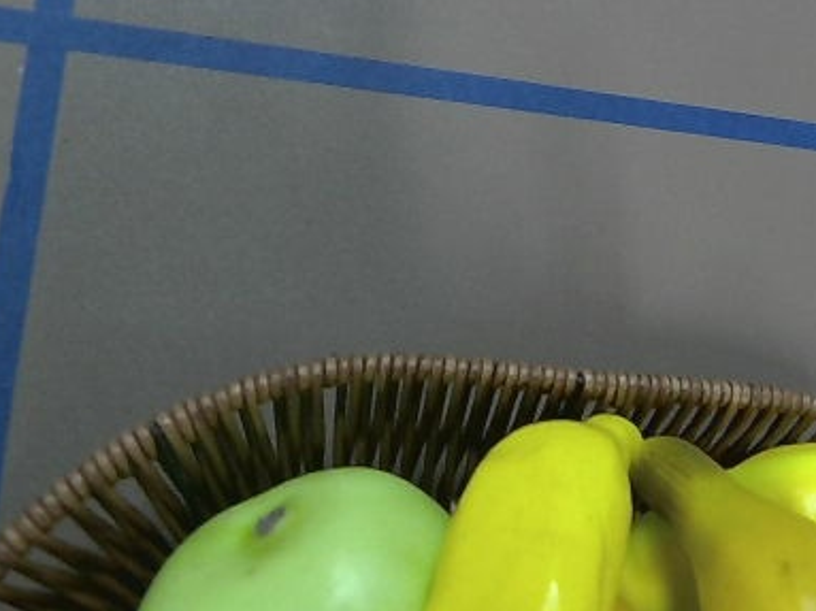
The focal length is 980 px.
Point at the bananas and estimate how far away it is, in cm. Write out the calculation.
Location: (533, 567)
Endpoints: (438, 559), (619, 589)
Span in pixels = sqrt((619 - 438)^2 + (589 - 559)^2) = 183 px
Real span: about 3.4 cm
Depth = focal length * real span / span in pixels = 980 * 3.4 / 183 = 18.2 cm
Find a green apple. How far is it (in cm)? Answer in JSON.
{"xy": [288, 588], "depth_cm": 19.3}
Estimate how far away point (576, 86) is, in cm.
32.1
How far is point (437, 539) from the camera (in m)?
0.210
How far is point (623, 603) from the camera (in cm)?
19.1
